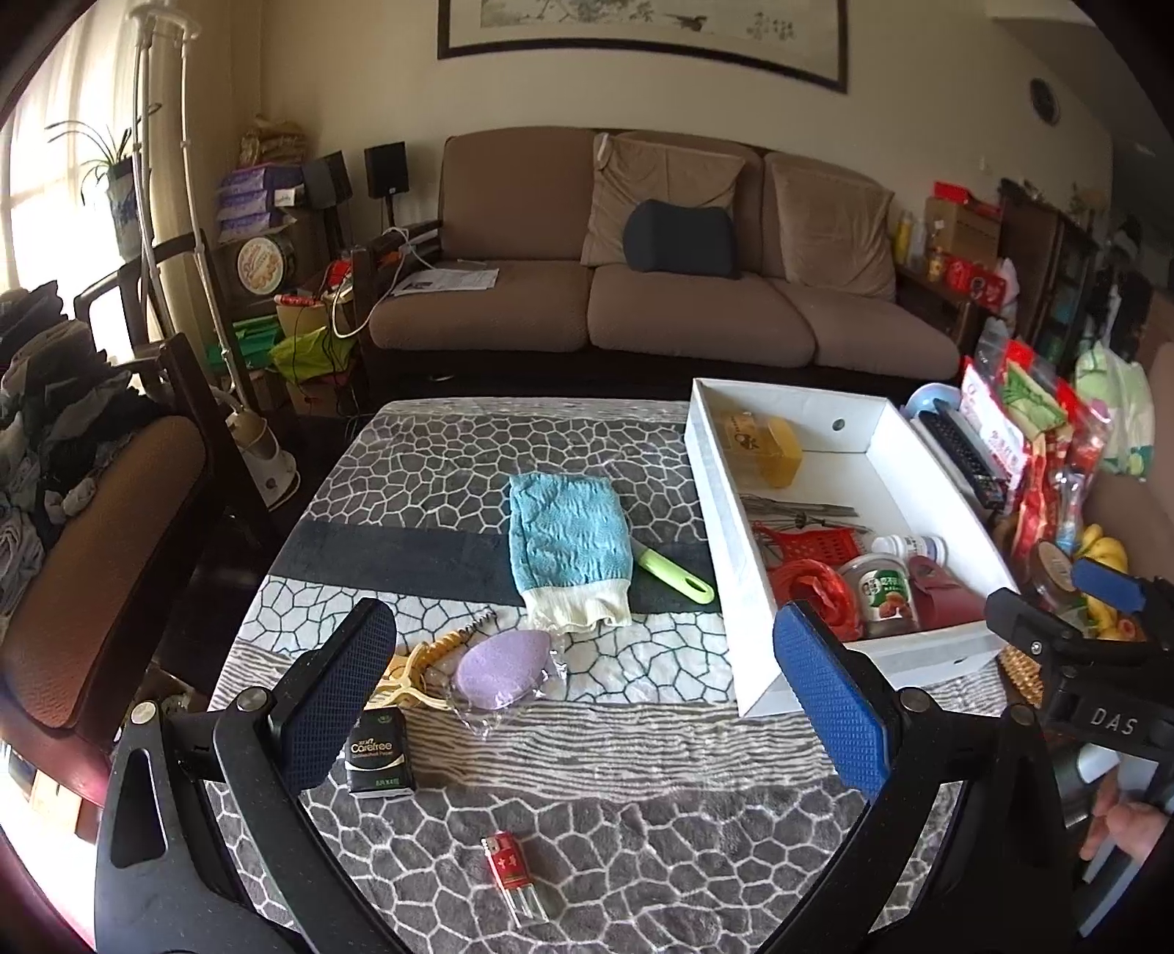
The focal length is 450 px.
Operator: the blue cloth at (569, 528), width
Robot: I'd put it at 124 millimetres.
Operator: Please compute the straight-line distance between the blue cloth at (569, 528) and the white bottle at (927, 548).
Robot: ~415 millimetres
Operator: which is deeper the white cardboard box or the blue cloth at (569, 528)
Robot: The white cardboard box.
